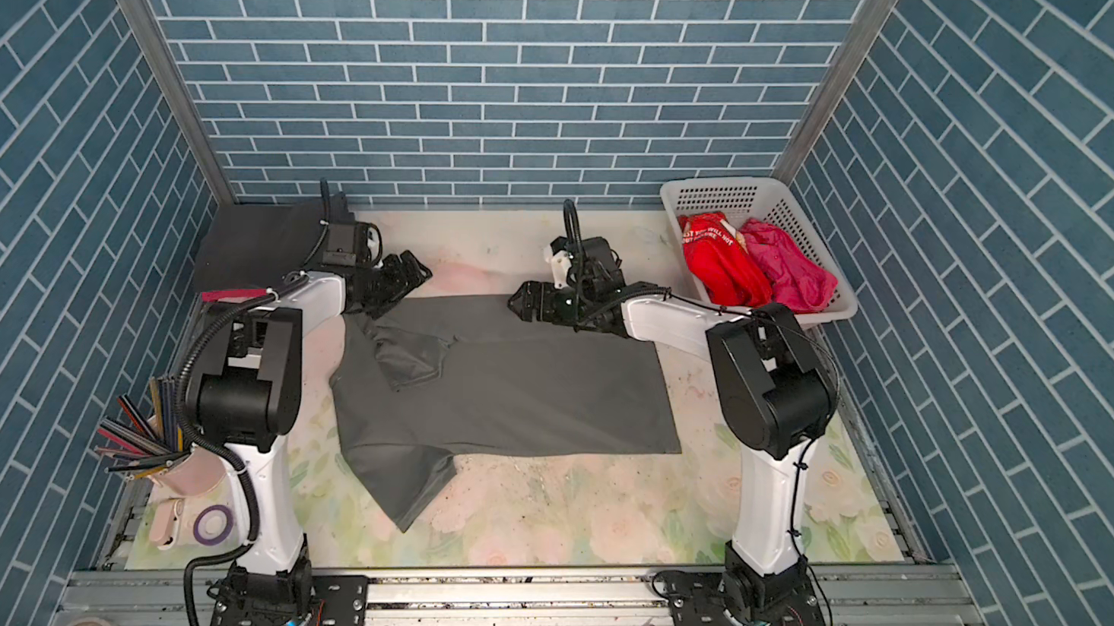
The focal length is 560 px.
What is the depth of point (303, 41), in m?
0.97
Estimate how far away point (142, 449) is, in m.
0.78
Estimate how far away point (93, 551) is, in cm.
82.8
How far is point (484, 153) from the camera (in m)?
1.16
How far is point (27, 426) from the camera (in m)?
0.70
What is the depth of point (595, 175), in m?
1.21
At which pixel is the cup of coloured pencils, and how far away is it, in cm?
(163, 451), 80.4 cm
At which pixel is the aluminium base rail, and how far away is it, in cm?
(99, 607), 76.2 cm
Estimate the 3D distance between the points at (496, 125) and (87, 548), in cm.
95.6
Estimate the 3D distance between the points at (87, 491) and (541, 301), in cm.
72.4
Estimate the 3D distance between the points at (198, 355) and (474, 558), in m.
0.52
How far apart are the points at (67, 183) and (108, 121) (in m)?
0.14
